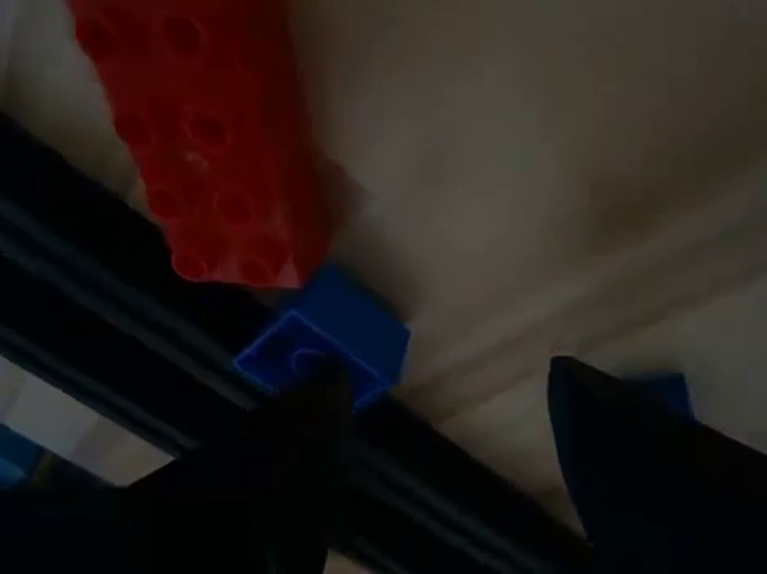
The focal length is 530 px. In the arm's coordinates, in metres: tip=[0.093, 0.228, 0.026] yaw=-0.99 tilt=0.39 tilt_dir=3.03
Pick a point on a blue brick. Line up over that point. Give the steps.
Blue brick: at (333, 324)
Where the gripper would land: (480, 295)
Gap right in the image ≈ -0.032 m
Gap up in the image ≈ -0.001 m
Image right, in the arm's axes = (cos(yaw), sin(yaw)) = (cos(-0.99), sin(-0.99)) = (0.549, -0.836)
Image up, in the arm's axes = (-sin(yaw), cos(yaw)) = (0.836, 0.549)
Move = gap right × image right + gap up × image up = -0.032 × (0.549, -0.836) + (-0.001) × (0.836, 0.549) = (-0.018, 0.026) m
Goal = tip + move = (0.093, 0.228) + (-0.018, 0.026) = (0.075, 0.254) m
Length of the move = √((-0.018)² + 0.026²) = 0.032 m
Lined up before moving (within 0.02 m)? 0.032 ≥ 0.02, so no
